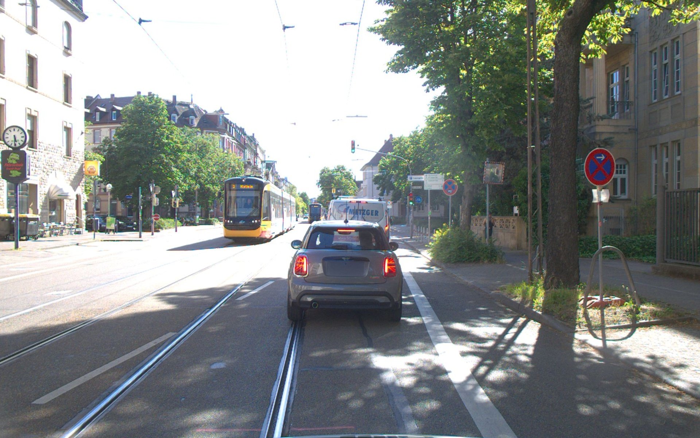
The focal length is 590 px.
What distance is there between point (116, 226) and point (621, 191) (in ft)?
139

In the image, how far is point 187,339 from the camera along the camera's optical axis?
727cm

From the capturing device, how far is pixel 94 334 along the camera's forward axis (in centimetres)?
761

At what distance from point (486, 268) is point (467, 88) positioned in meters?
5.33

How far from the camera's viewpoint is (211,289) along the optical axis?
1226 cm

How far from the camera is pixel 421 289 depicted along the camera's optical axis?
12875 mm

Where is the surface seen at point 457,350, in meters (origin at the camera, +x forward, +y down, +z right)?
(7.04, 1.54, 1.22)

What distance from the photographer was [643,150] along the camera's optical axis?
87.7ft

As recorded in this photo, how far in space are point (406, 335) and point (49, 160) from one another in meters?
36.7

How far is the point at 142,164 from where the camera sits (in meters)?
60.4

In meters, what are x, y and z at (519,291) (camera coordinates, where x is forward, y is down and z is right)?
(11.22, 1.39, 3.12)

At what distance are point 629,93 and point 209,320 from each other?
1004 inches

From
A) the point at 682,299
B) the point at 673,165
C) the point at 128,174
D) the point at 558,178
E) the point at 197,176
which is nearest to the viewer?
the point at 682,299

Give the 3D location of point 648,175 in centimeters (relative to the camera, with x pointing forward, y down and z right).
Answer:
(2630, -170, 1308)

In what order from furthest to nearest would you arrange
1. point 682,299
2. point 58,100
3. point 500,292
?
point 58,100 → point 500,292 → point 682,299

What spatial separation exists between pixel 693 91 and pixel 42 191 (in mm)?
35748

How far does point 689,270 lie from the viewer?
45.1ft

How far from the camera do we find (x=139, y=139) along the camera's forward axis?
195 feet

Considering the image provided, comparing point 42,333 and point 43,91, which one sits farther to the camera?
point 43,91

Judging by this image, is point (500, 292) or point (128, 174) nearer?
point (500, 292)

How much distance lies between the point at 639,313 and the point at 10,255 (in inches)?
902

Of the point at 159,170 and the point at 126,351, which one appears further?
the point at 159,170

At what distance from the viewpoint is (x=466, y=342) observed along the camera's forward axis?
293 inches
